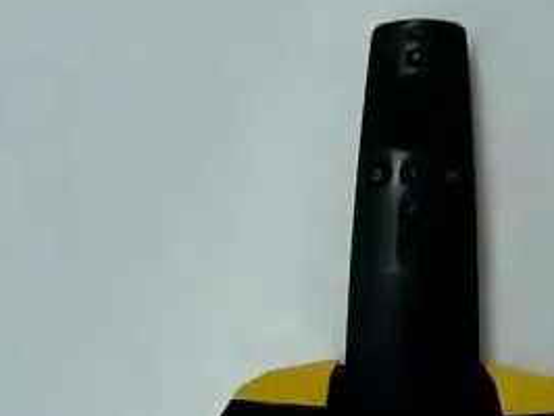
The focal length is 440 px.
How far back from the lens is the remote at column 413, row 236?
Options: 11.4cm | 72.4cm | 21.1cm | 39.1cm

11.4cm

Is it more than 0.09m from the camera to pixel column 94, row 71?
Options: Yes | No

Yes

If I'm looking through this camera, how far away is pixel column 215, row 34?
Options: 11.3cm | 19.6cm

19.6cm

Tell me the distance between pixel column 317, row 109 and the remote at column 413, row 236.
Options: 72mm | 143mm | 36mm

72mm

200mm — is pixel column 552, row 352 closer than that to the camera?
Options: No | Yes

Yes

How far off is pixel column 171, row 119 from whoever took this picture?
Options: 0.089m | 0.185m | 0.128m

0.185m

